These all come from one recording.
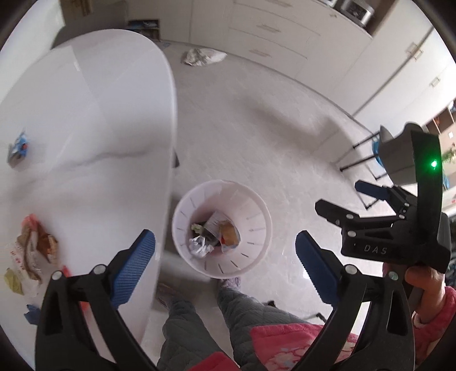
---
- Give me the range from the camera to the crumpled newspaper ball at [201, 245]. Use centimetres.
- 50 cm
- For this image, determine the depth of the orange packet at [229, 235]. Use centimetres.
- 57 cm
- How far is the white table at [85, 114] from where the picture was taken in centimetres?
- 21 cm
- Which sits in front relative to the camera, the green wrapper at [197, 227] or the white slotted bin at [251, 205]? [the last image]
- the white slotted bin
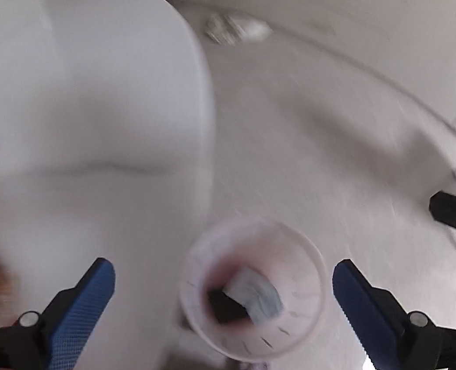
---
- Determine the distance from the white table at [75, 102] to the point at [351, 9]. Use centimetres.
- 163 cm
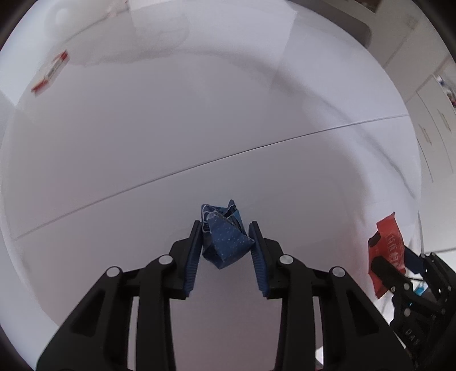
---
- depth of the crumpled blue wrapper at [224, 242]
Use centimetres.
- 10 cm
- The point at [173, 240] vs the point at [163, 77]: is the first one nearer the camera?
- yes
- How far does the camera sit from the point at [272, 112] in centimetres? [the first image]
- 124 cm
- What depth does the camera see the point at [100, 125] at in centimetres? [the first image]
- 21 cm
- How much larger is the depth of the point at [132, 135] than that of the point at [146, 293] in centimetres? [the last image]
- 12 cm
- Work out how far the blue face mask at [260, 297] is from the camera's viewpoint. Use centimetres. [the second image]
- 57 cm
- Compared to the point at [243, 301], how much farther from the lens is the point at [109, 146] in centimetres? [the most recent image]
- 3 cm
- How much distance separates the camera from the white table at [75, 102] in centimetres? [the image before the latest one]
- 28 cm
